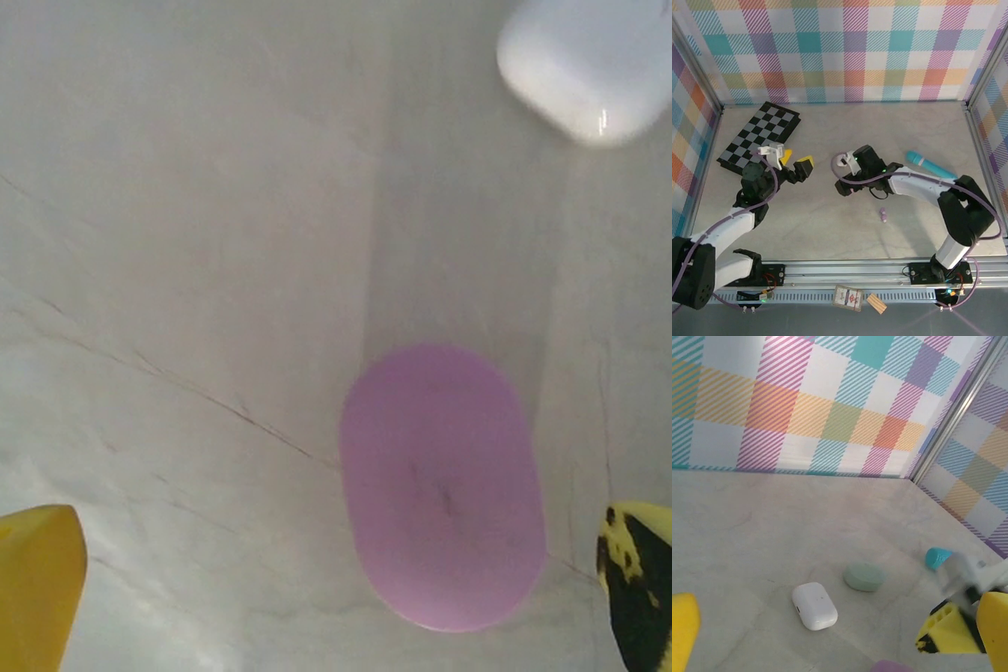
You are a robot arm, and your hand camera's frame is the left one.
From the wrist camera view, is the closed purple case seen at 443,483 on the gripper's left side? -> No.
